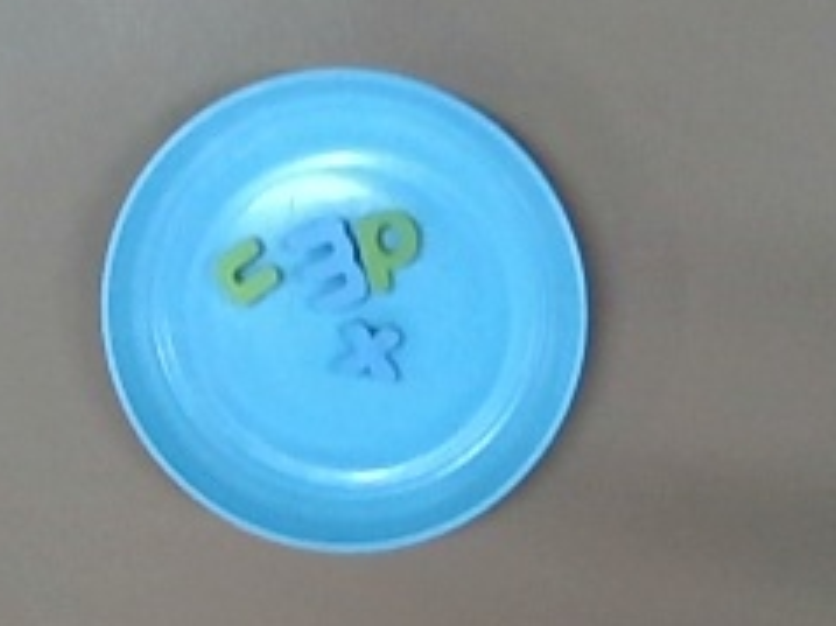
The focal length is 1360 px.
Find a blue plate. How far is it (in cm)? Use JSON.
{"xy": [341, 264], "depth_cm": 56.4}
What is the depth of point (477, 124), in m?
0.538
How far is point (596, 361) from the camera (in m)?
0.581
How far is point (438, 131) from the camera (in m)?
0.552
